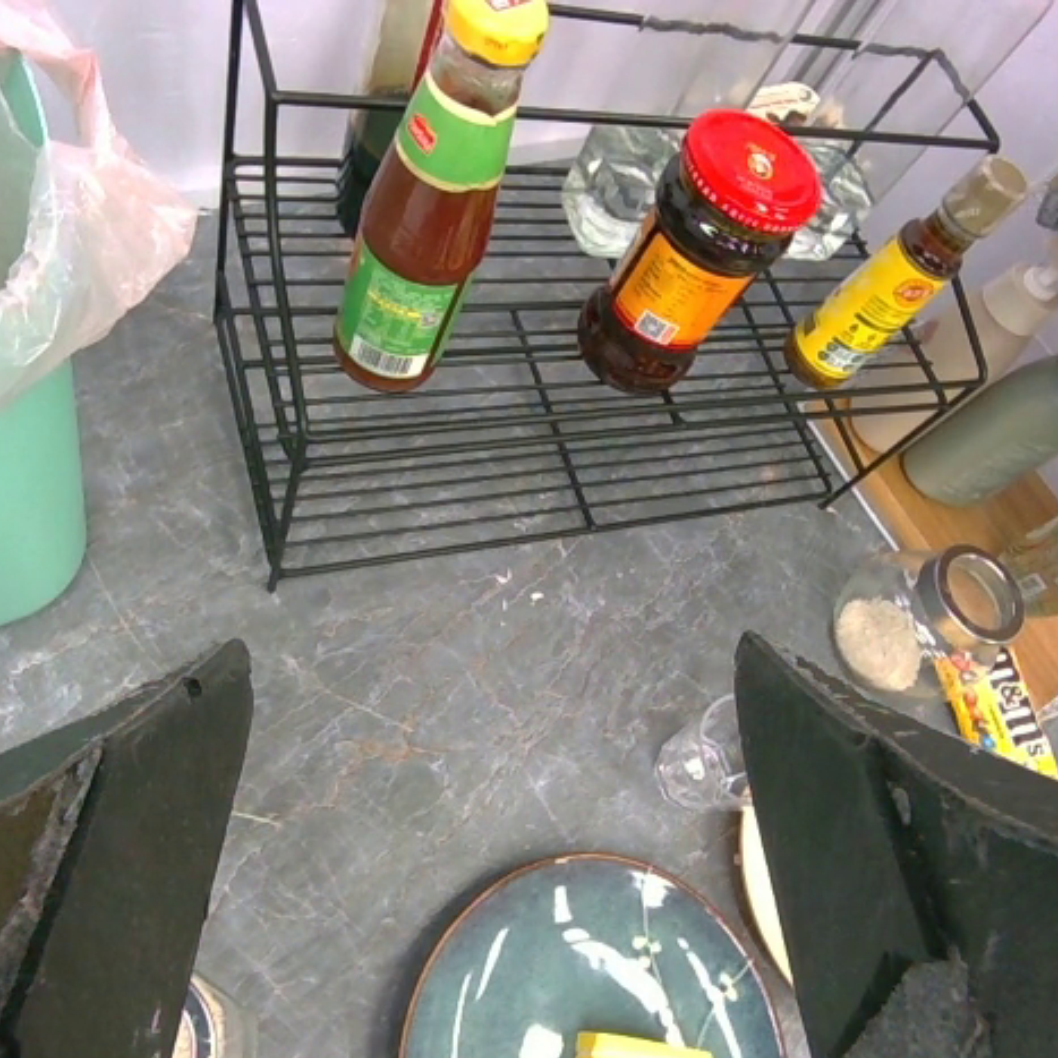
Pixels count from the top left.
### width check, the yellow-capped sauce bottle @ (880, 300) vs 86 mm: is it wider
no

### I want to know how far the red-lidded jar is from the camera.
368 mm

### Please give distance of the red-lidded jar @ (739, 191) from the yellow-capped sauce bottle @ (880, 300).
145 mm

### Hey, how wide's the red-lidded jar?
56 mm

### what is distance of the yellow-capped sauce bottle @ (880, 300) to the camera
470 mm

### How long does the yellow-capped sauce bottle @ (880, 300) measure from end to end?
152 mm

